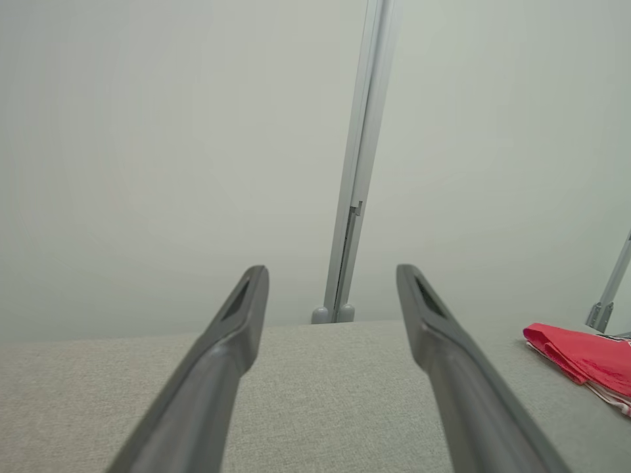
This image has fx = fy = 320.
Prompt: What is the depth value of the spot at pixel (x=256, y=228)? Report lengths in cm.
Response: 67.8 cm.

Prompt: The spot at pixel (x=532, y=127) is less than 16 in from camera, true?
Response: No.

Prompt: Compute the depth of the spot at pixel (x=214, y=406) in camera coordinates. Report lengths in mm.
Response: 63 mm.

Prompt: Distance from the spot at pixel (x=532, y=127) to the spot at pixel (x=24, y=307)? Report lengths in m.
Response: 1.175 m.

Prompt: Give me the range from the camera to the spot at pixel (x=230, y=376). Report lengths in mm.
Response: 72 mm.

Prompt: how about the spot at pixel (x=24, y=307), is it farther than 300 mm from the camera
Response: Yes.

